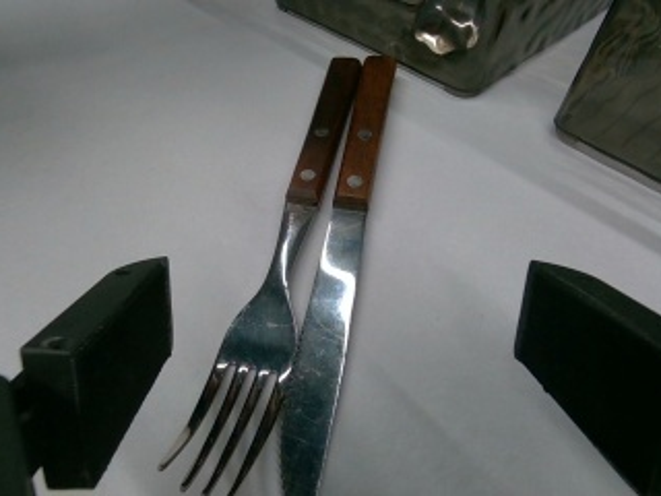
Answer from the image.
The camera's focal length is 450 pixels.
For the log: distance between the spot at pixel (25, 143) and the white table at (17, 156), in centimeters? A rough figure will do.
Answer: 1 centimeter or so.
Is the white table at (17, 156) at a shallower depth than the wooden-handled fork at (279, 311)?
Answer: no
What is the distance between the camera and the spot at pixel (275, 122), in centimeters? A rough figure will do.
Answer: About 21 centimeters from the camera.
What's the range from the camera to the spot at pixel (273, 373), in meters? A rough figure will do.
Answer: Around 0.13 meters.
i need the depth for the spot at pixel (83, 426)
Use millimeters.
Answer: It's 61 millimeters away.
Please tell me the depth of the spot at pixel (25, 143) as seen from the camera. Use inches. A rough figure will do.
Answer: Close to 8 inches.
